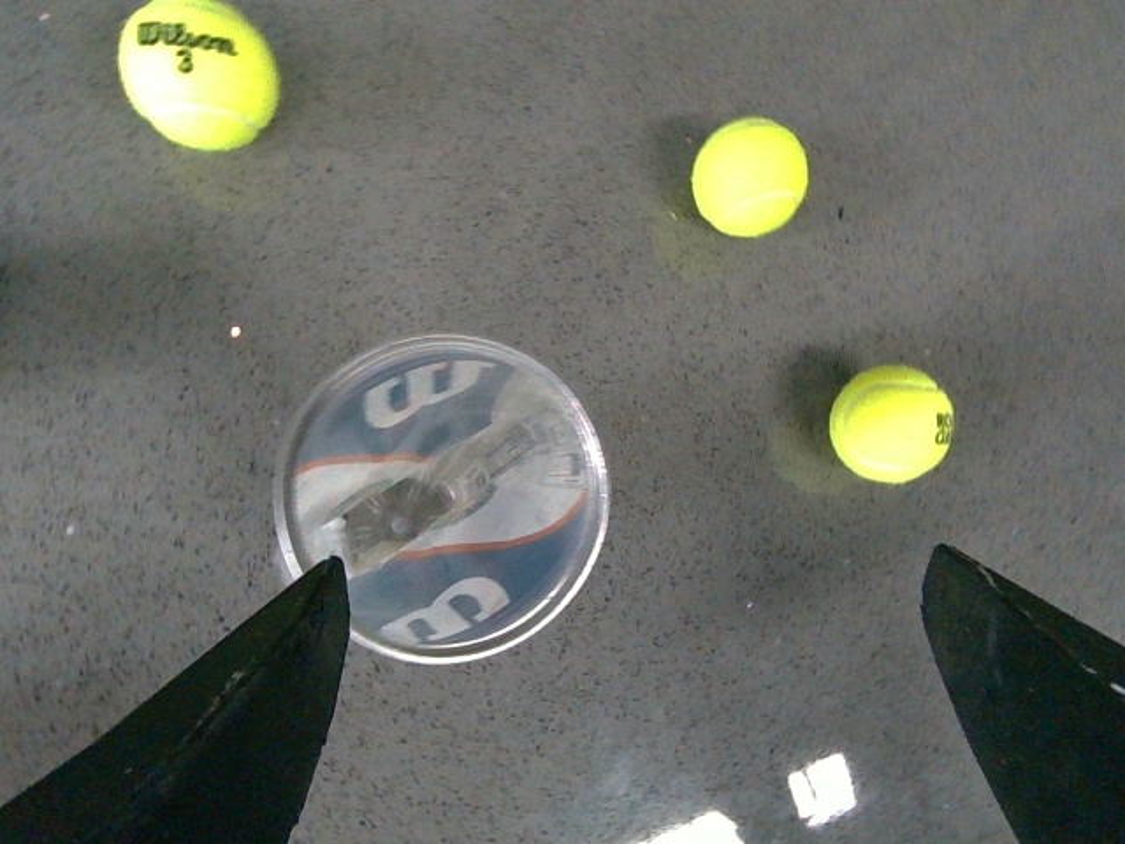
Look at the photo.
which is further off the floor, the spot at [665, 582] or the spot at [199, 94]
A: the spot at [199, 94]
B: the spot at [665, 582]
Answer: A
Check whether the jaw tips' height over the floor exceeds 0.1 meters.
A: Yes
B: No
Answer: A
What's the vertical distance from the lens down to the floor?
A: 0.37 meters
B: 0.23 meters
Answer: A
